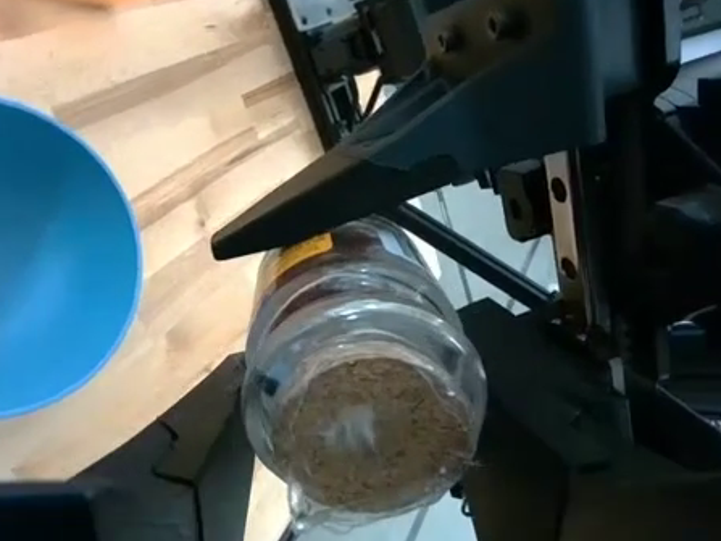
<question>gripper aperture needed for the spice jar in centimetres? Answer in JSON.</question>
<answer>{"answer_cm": 3.5}</answer>
